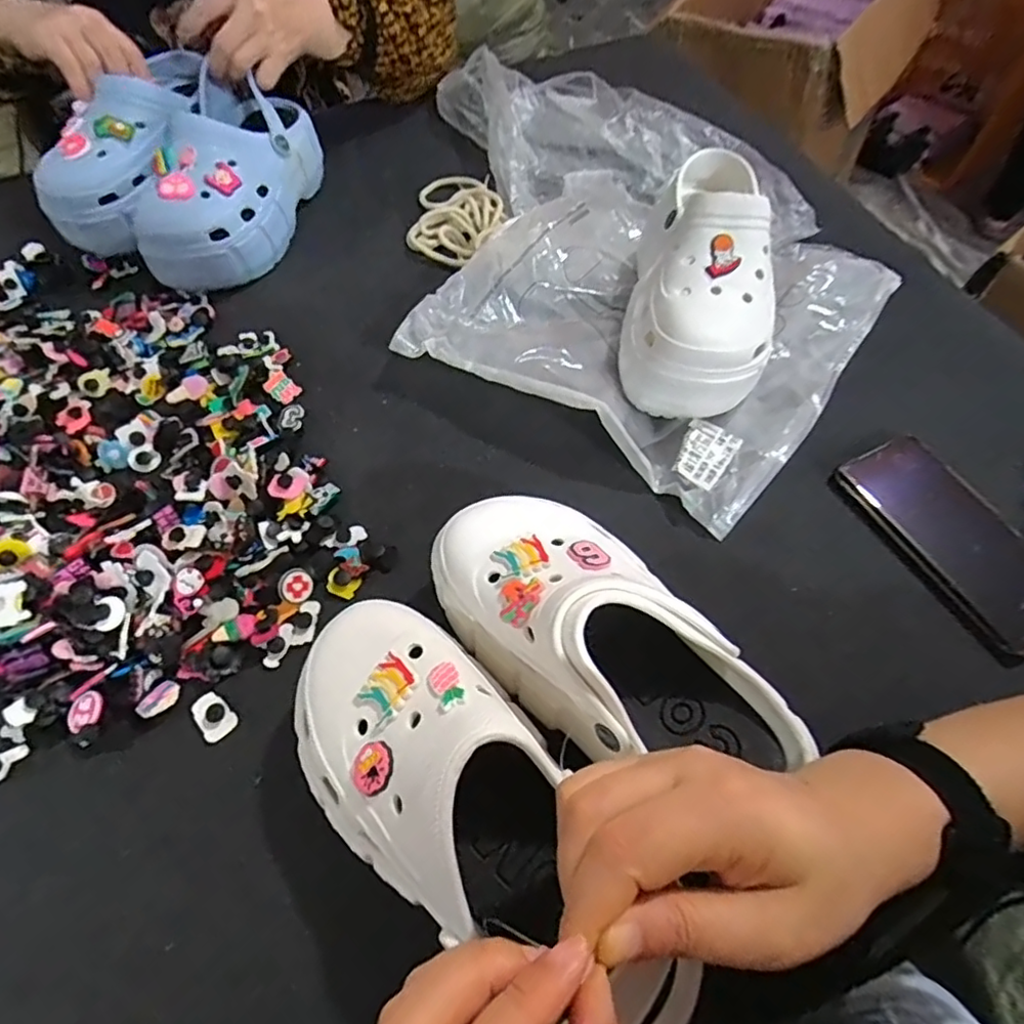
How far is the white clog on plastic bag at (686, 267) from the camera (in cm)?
47.7
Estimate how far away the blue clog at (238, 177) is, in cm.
59.9
